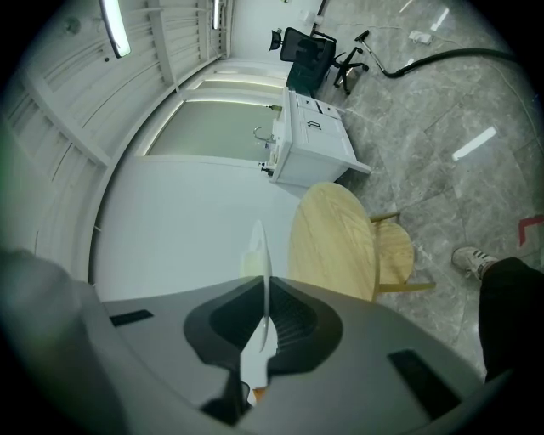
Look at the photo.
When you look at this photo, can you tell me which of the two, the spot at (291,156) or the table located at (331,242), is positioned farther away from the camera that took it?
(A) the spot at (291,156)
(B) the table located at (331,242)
(A)
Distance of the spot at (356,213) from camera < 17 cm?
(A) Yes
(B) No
(B)
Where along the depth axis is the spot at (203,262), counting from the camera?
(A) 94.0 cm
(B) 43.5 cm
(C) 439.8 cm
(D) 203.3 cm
(A)
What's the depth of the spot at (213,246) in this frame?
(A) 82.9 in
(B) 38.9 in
(B)
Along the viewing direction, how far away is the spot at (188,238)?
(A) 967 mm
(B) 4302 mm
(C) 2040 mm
(A)
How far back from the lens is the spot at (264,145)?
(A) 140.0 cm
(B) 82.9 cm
(A)
